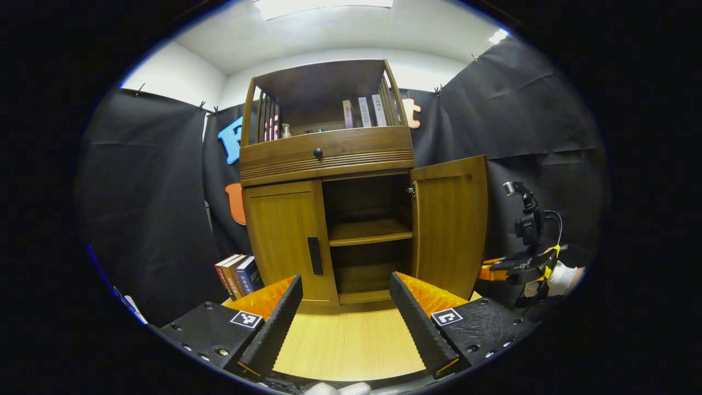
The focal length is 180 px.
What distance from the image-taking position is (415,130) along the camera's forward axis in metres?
1.018

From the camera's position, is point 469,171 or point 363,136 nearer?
point 469,171

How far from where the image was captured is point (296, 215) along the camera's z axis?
0.490 metres

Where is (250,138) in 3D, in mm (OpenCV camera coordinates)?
(-619, -437, 924)

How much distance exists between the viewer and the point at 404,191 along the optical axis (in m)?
0.570

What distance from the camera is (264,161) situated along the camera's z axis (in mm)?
483

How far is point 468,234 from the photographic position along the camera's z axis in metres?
0.263

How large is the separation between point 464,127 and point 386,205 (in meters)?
0.813

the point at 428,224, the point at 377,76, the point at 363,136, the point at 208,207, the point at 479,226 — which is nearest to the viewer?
the point at 479,226

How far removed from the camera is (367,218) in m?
0.871

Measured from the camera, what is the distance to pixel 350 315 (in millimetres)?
526

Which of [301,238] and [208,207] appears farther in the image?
[208,207]

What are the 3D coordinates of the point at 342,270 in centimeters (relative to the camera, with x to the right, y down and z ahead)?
(-2.9, 40.6, 81.4)

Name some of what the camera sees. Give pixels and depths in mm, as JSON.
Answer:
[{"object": "dark upright handle", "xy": [313, 255], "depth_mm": 465}, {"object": "inner shelf", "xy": [371, 231], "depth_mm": 581}, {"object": "wooden shoe cabinet", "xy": [329, 159], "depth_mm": 480}]

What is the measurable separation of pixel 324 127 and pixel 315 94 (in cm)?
21.0

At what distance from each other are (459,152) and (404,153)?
812mm

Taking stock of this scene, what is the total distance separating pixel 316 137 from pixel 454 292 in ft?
1.894

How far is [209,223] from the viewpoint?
2.810 feet
